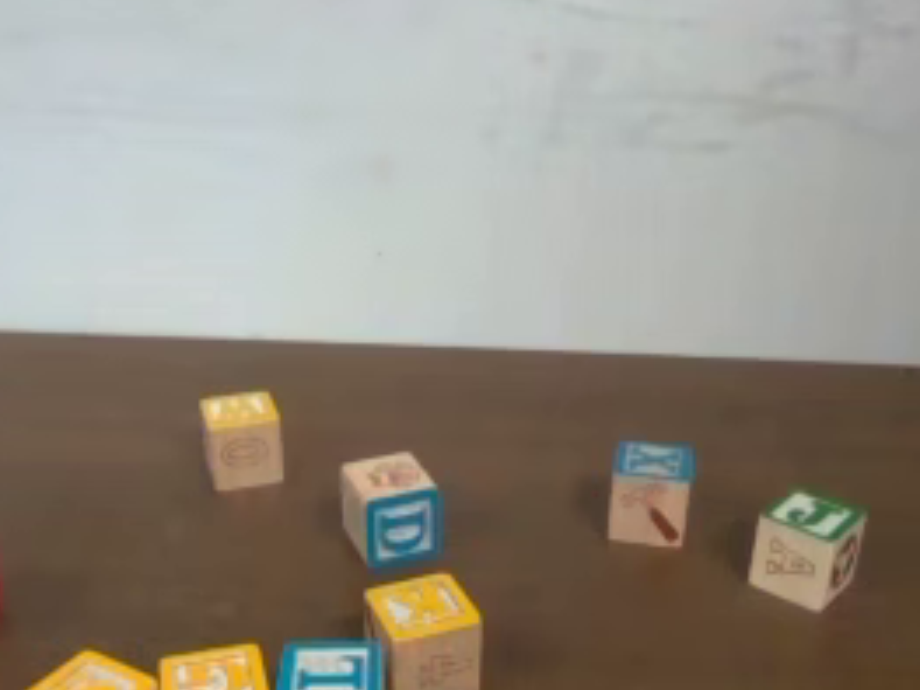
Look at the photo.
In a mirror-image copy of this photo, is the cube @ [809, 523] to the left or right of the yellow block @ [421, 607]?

Left.

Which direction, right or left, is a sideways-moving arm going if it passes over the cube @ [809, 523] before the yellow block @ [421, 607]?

Left.

